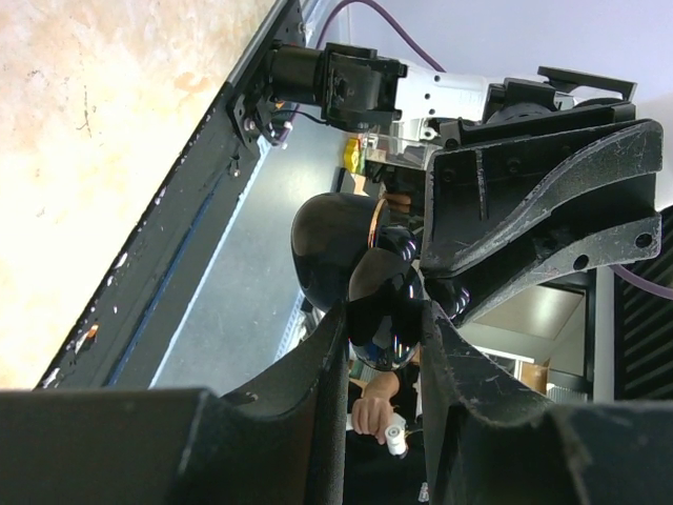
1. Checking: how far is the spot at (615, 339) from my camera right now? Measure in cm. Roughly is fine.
I'd estimate 371 cm.
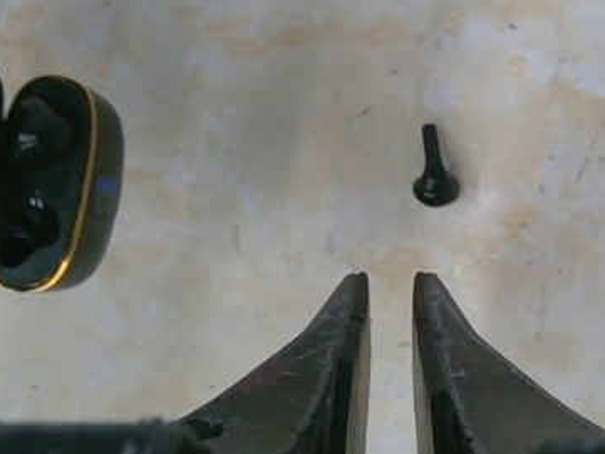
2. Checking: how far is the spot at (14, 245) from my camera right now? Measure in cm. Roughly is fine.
I'd estimate 19 cm.
